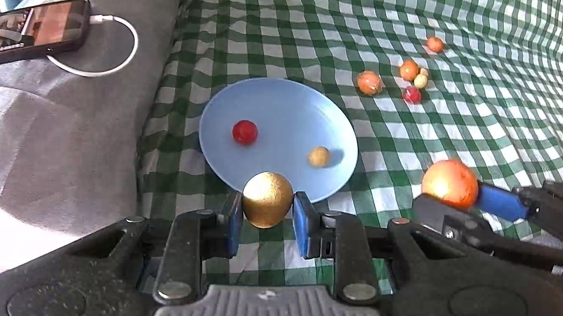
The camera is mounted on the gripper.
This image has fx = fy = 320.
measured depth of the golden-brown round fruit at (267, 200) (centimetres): 13
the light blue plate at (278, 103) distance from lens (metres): 0.44
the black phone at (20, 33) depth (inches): 9
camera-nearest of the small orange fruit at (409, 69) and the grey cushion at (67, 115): grey cushion
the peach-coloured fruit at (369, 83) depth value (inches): 19
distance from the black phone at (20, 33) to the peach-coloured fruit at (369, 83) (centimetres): 48
